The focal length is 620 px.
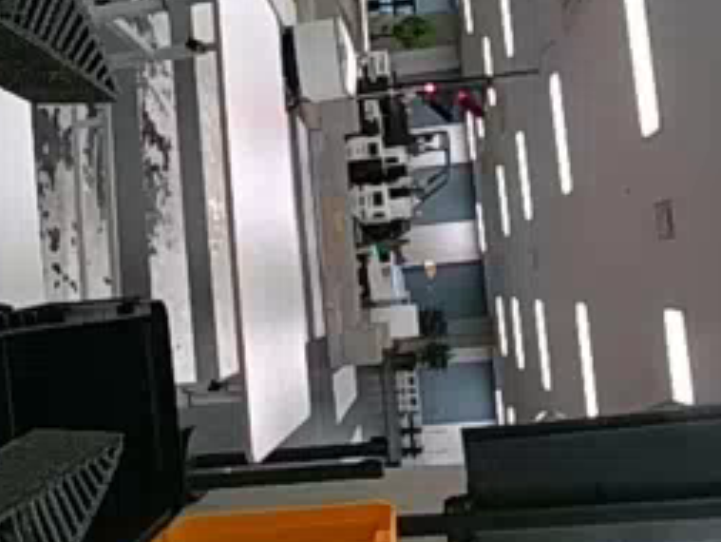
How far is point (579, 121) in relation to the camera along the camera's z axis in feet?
18.450

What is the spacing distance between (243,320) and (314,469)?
3.815 feet

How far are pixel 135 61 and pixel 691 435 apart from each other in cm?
178.0

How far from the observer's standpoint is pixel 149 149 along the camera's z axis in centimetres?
256.2

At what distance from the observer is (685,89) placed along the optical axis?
356.7 centimetres

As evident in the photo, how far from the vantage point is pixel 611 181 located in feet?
16.176

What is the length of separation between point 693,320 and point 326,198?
422.4 centimetres

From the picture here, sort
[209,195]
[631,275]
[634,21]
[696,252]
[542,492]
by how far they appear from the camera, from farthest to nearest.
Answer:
[631,275], [634,21], [696,252], [209,195], [542,492]

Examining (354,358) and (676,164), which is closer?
(676,164)

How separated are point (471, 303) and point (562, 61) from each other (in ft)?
15.209

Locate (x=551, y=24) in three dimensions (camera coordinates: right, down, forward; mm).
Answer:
(1921, -2490, 6239)

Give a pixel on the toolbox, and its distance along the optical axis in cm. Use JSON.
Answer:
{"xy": [84, 395], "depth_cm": 50.6}

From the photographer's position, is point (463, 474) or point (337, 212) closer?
point (463, 474)

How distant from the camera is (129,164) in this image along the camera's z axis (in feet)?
7.763

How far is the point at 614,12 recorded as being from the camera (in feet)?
15.000

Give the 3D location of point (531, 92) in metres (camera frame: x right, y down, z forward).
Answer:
(2.030, -2.125, 7.387)

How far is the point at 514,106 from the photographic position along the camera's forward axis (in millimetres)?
7773

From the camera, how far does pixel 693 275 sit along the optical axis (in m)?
3.667
